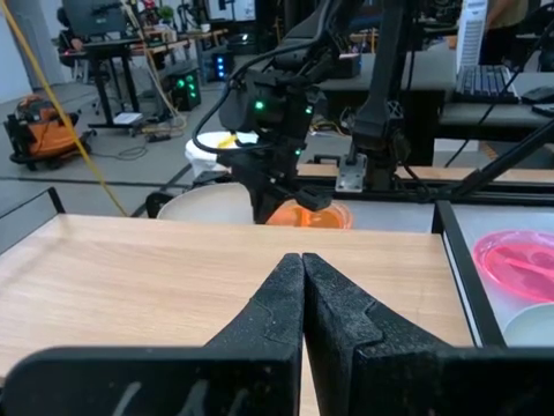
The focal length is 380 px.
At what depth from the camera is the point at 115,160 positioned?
3532 millimetres

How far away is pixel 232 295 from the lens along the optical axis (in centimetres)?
28.2

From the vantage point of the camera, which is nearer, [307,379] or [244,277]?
[307,379]

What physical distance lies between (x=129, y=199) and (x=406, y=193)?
8.014 feet

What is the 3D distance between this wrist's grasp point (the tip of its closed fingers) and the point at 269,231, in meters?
0.254

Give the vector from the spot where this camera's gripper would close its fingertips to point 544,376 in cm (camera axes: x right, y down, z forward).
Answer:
(1.7, -0.4, -7.5)

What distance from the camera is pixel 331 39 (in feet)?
1.551

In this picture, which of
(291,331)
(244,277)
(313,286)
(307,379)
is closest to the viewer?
(291,331)

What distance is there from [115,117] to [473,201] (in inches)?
178.55

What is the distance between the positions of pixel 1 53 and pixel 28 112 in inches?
88.70

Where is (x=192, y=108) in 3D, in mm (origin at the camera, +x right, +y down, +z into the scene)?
(-1108, -1300, 4849)

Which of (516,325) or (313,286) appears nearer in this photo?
(313,286)

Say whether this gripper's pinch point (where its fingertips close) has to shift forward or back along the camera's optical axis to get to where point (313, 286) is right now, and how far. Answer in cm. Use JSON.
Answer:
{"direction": "back", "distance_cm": 2.6}

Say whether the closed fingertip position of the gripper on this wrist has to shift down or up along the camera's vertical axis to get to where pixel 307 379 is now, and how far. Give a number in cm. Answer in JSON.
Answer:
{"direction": "down", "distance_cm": 7.8}

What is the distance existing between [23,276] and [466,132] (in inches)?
37.46

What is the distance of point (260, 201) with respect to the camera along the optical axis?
528 millimetres

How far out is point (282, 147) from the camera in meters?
0.489

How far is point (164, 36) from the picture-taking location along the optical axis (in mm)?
4189

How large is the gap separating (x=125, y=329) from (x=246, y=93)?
302 mm

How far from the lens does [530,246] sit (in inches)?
21.44

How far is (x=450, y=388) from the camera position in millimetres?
35

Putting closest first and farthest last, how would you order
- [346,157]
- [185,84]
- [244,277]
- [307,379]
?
[307,379]
[244,277]
[346,157]
[185,84]

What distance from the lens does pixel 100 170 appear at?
10.864 ft

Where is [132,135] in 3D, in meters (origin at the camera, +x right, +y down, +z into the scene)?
(-1.650, -0.821, 4.211)

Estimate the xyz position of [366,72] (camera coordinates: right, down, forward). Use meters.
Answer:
(0.255, -0.388, 1.075)

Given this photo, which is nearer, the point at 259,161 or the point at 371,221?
the point at 259,161

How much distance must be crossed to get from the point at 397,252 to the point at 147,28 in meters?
4.485
